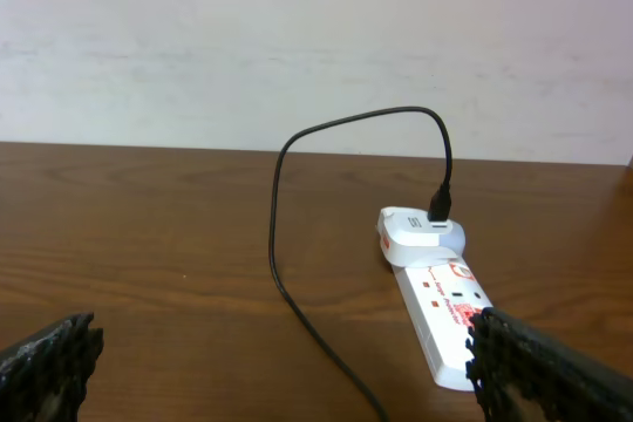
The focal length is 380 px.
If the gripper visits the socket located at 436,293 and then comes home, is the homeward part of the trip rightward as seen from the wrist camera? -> No.
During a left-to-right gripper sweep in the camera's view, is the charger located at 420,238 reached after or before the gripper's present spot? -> After.
